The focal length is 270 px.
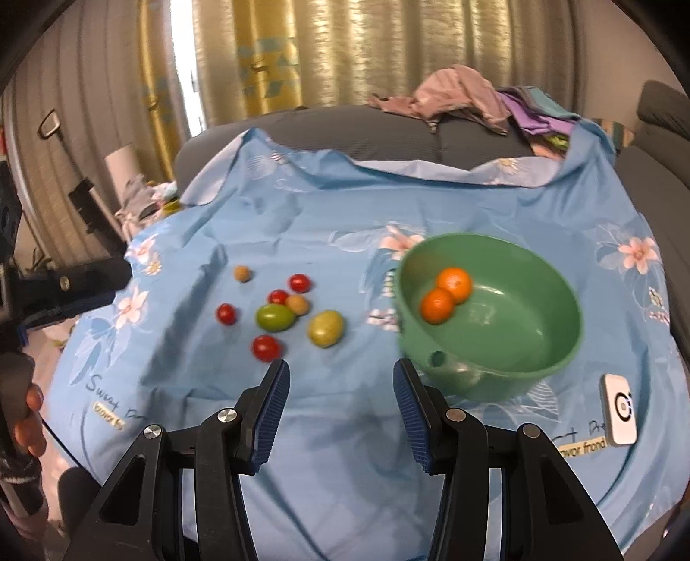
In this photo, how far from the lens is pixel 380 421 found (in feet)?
0.643

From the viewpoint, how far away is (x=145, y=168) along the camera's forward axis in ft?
3.088

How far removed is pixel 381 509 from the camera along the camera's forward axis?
0.156m

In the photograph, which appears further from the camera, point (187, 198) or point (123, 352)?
point (187, 198)

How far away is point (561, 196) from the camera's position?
1.515 ft

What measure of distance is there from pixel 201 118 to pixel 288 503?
4.197 feet

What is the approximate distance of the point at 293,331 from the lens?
0.308m

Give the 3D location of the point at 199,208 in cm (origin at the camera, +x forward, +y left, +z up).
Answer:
(60.8, 38.4, 23.5)

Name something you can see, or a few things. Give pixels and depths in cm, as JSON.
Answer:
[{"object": "green fruit", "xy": [276, 317], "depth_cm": 29.5}, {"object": "yellow-green fruit", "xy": [326, 328], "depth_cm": 27.3}, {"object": "green bowl", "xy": [535, 345], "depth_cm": 24.4}]

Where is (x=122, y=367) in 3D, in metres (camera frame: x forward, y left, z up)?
(0.265, 0.308, -0.099)

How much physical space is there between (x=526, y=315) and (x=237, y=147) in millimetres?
711

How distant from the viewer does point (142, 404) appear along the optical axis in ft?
0.667

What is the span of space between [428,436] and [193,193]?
80.1 cm

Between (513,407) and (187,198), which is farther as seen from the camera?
(187,198)

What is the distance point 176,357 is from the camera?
10.88 inches

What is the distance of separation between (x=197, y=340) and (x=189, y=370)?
46mm

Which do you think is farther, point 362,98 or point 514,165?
point 362,98

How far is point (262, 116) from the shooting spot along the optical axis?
61.7cm
